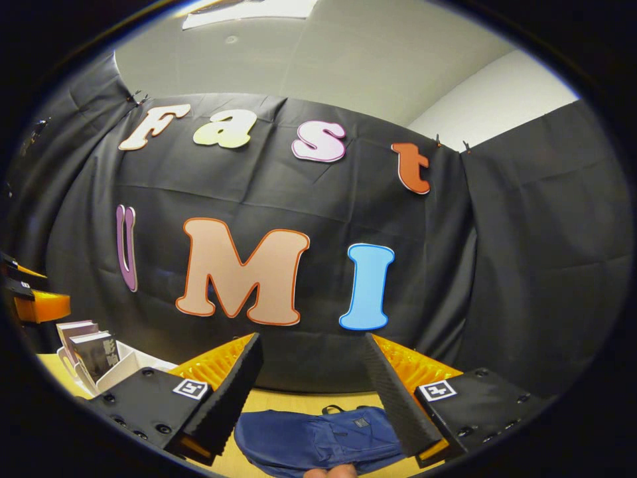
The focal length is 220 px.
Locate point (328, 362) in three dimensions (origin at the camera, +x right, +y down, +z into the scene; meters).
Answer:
(0.028, 0.404, 0.515)

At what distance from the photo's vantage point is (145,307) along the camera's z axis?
46.9 cm

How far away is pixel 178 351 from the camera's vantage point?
464 mm

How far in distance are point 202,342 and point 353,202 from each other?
2.226 ft

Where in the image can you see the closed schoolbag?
[318, 438]

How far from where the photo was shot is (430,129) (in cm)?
139.1

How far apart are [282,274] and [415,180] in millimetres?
634

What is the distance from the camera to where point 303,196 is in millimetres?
636

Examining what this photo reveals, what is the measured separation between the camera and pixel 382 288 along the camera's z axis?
60.9 cm

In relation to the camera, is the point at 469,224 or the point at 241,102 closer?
the point at 241,102

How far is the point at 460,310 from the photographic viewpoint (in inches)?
24.16

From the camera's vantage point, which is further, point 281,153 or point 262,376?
point 281,153

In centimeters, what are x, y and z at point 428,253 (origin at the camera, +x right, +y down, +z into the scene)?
(38.9, 5.8, 67.8)

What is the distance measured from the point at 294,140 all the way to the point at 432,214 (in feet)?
1.971

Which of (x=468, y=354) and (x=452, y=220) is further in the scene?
(x=452, y=220)

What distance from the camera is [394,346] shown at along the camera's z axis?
12.2cm

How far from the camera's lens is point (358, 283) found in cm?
59.9

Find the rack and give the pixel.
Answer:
(122, 372)

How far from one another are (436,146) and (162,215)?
1198 millimetres
